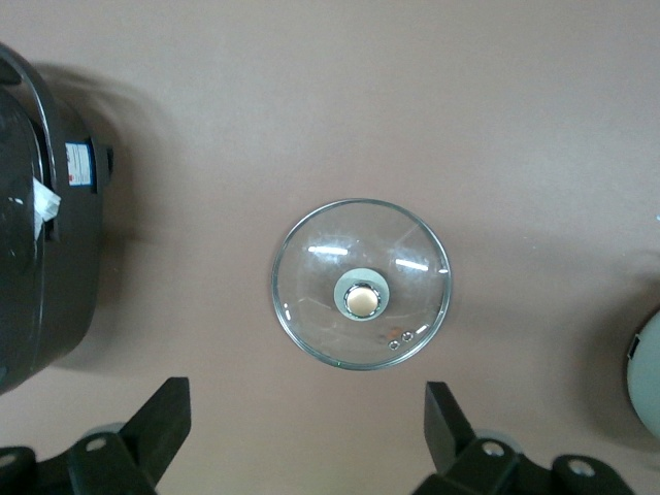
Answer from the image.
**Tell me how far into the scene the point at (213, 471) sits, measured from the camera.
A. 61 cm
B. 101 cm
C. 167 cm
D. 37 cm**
A

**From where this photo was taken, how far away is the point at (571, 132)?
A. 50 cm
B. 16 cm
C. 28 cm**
A

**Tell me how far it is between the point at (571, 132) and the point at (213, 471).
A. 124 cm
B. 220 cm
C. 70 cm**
C

